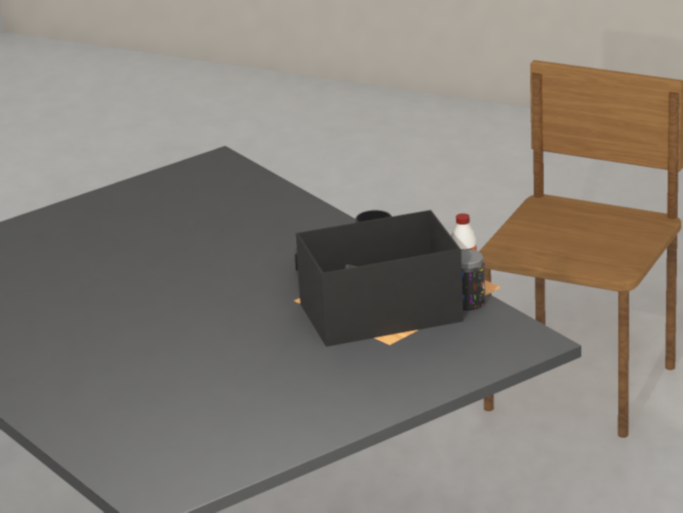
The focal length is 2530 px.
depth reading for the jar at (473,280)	5.32 meters
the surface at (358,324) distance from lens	5.24 meters
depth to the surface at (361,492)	6.45 meters
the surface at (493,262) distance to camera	6.55 meters
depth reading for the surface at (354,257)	5.40 meters
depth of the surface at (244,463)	4.85 meters
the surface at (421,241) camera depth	5.43 meters
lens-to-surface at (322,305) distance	5.21 meters
